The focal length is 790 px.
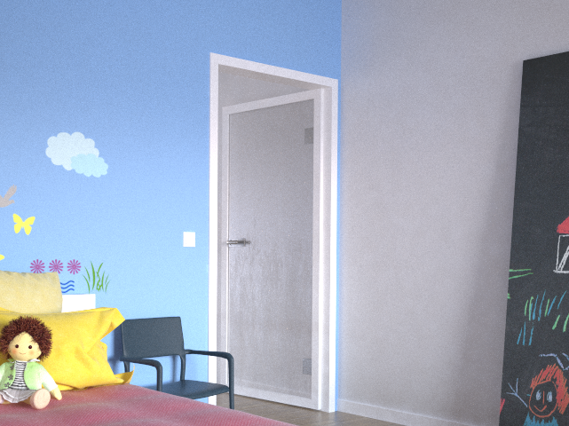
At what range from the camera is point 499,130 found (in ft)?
14.1

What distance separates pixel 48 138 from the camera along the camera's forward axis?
373 cm

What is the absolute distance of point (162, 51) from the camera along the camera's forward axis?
4.21 m

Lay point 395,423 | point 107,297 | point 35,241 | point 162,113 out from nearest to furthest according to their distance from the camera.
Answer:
point 35,241, point 107,297, point 162,113, point 395,423

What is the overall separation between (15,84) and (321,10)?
2164 mm

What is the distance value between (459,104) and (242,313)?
2091 millimetres

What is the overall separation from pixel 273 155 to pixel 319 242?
73cm

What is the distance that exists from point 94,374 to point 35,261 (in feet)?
2.87

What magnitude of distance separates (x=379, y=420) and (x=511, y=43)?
2.28 m

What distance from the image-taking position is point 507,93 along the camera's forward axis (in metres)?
4.29

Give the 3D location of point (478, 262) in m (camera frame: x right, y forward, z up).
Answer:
(1.05, 4.36, -0.27)

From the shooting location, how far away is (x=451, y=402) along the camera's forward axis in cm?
443

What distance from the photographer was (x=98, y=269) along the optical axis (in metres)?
3.89

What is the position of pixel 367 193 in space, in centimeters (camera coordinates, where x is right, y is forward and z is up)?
(51, 496, 12)

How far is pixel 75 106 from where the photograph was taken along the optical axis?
384 centimetres

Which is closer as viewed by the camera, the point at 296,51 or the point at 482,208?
the point at 482,208

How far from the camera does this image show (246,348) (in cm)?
549

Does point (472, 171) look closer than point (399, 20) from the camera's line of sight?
Yes

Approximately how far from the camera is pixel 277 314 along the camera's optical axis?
17.4 feet

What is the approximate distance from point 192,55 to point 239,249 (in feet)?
5.52

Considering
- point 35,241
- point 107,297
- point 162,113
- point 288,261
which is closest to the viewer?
point 35,241

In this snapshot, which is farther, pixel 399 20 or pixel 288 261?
pixel 288 261

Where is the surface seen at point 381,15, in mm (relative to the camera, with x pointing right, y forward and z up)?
(583, 4945, 1198)
